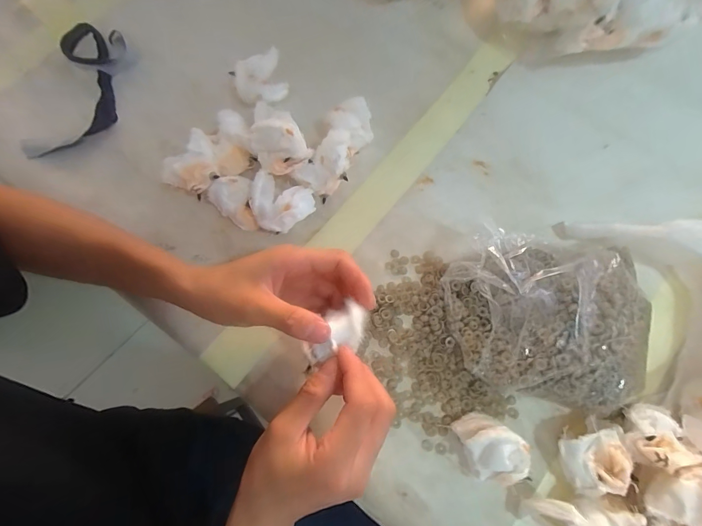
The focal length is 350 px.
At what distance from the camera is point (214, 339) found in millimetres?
346

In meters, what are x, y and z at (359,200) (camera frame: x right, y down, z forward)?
(0.010, -0.070, 0.392)

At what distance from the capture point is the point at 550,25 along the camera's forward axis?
0.408m

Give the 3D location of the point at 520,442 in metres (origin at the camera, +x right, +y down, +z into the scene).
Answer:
(0.137, 0.145, 0.285)

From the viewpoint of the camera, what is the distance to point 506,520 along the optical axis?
31.0 centimetres

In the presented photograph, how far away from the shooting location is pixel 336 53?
45.8 centimetres

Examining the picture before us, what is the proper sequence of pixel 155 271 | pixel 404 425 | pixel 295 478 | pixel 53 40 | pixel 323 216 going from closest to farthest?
pixel 295 478 < pixel 155 271 < pixel 404 425 < pixel 323 216 < pixel 53 40

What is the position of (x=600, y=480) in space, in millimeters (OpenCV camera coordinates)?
(201, 175, 285)

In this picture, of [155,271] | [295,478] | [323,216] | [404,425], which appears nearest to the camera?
[295,478]

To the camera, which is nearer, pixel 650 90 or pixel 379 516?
pixel 379 516

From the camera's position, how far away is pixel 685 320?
361 millimetres

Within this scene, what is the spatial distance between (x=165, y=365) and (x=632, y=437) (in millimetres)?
1086

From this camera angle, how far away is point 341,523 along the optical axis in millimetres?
379

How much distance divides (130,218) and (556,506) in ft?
1.557

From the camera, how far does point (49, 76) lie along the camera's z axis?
42.8 centimetres

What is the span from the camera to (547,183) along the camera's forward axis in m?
0.405

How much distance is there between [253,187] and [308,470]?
10.00 inches

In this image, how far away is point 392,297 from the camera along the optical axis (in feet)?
1.162

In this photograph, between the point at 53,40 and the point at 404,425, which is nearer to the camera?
the point at 404,425

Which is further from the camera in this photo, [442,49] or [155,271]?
[442,49]

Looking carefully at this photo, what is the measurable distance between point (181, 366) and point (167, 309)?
2.690ft

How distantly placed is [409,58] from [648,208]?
33.1cm

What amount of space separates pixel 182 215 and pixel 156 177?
5.1 cm
